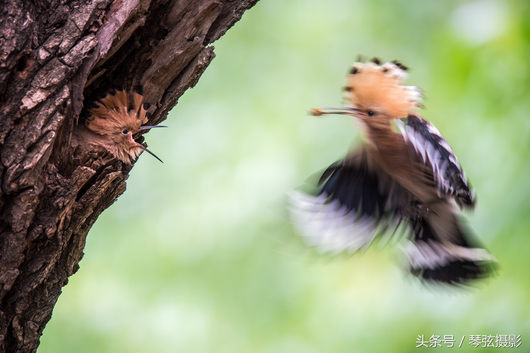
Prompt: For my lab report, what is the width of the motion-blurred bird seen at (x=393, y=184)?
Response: 22.0 centimeters.

